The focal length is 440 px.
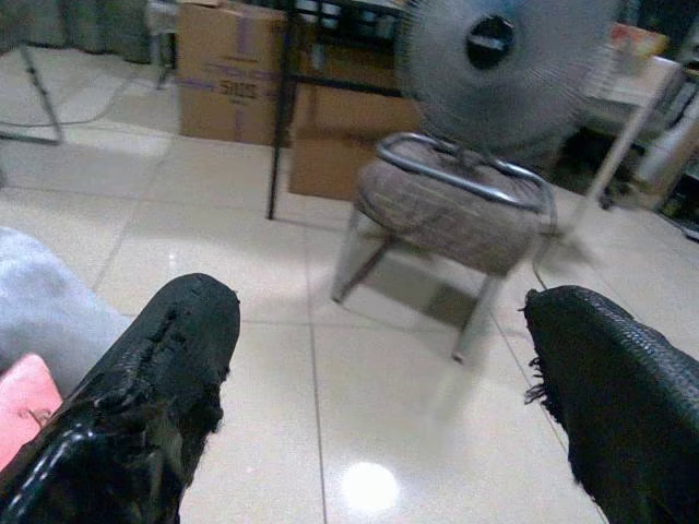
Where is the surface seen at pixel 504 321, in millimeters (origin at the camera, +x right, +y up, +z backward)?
(437, -180, -1277)

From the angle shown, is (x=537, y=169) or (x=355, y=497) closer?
(x=355, y=497)

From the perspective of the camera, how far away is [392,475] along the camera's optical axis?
0.858m

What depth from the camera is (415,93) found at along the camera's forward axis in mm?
1021

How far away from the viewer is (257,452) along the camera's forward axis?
849 mm

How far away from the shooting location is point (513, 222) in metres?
0.900

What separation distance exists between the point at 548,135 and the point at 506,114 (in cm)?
10.4

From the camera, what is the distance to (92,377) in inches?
2.49

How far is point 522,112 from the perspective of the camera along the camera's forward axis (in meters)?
0.922

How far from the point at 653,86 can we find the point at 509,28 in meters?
0.811

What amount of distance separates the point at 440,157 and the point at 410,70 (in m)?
0.220

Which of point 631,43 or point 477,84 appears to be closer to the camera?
point 477,84

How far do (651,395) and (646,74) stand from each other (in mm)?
1624

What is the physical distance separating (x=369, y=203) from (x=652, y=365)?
0.927 m

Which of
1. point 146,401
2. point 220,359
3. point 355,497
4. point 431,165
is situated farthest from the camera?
point 431,165

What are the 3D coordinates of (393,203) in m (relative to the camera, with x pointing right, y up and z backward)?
(0.092, 0.117, -0.960)

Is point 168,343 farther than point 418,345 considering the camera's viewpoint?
No

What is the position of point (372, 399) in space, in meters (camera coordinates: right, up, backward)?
(0.049, -0.310, -0.988)

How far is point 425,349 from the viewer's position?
113.1 cm

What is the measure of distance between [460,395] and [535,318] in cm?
100.5

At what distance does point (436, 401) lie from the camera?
3.318 ft

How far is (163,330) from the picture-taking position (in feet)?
0.236

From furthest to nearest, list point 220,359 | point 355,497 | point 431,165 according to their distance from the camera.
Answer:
1. point 431,165
2. point 355,497
3. point 220,359
